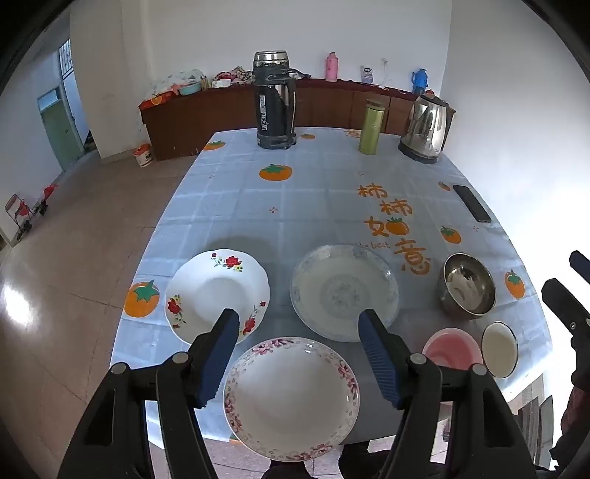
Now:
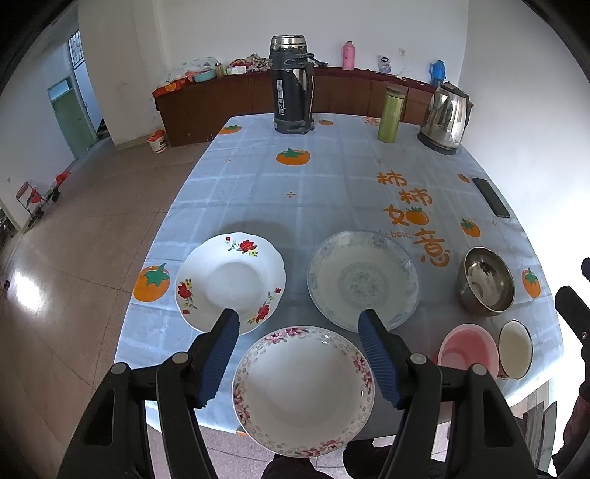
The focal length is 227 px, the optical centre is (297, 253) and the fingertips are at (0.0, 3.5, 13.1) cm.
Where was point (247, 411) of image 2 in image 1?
[238, 419]
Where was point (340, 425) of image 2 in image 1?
[328, 430]
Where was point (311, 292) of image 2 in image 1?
[294, 304]
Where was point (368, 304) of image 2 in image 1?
[350, 314]
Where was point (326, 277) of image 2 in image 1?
[308, 290]
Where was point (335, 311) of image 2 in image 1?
[318, 322]
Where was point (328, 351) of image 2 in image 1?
[313, 360]
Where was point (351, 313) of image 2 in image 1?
[333, 322]
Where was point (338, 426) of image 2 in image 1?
[327, 431]
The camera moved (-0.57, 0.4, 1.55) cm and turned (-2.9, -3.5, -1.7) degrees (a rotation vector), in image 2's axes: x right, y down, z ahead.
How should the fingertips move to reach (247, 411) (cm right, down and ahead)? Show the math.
Match in image 1: (238, 419)
Lens distortion: too large to triangulate
Depth by eye ≈ 22.9 cm
Right of the camera ≈ -6.2 cm
Down from the camera ≈ 19.7 cm
Offset = (right, down, depth) - fingertips = (-6.2, 19.7, 22.9) - (0.0, 3.5, 13.1) = (-6.2, 16.2, 9.8) cm
Between the fingers? no
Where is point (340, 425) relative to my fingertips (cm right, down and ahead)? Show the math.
Match in image 1: (328, 430)
Lens distortion: too large to triangulate
Depth by eye ≈ 22.0 cm
Right of the camera ≈ 5.3 cm
Down from the camera ≈ 21.4 cm
Offset = (right, down, depth) - fingertips = (5.3, 21.4, 22.0) - (0.0, 3.5, 13.1) = (5.3, 17.9, 8.9) cm
Between the fingers? no
